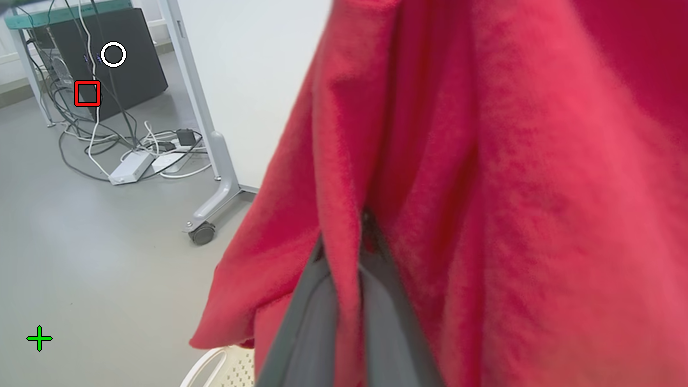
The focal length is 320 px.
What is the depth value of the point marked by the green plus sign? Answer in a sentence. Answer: The distance between the camera and the point marked by the green plus sign comes out to 63.2 cm.
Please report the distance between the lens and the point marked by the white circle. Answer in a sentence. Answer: The depth at the point marked by the white circle is 157.3 cm.
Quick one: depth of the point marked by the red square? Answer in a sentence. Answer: The camera is separated from the point marked by the red square by 148.4 cm.
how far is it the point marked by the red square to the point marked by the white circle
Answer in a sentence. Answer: The distance separating the point marked by the red square and the point marked by the white circle is roughly 24.9 cm.
